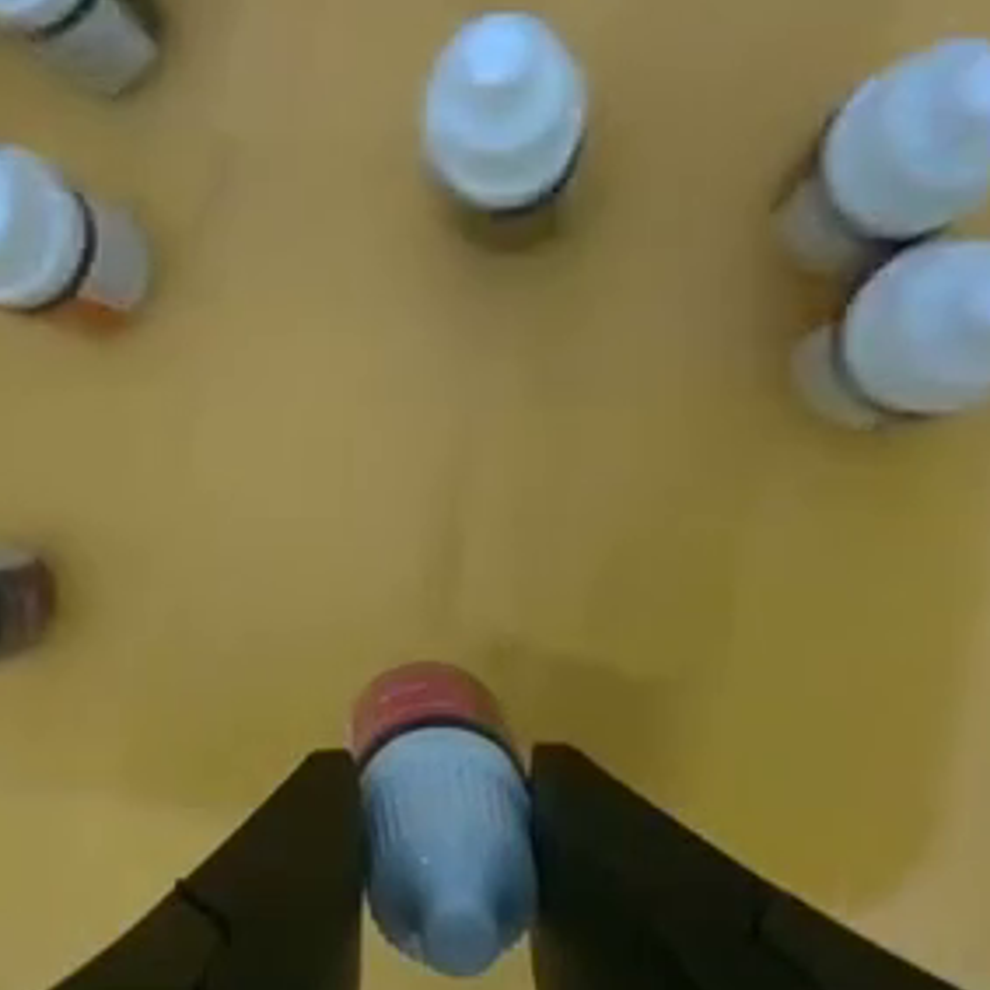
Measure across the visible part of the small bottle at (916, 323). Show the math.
True size ≈ 1.7 cm
Edge pixels: (872, 277), (986, 396)
Size in the image = √((986 − 872)² + (396 − 277)²) = 165 px
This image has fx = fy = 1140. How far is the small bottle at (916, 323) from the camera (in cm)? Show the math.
Depth = focal length × true size ÷ size in the image = 1140 × 1.7 ÷ 165 = 11.7 cm
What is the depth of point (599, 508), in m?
0.16
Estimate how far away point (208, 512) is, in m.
0.17
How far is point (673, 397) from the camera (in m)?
0.15
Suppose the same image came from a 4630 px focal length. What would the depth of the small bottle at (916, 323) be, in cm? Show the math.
Depth = focal length × true size ÷ size in the image = 4630 × 1.7 ÷ 165 = 47.7 cm
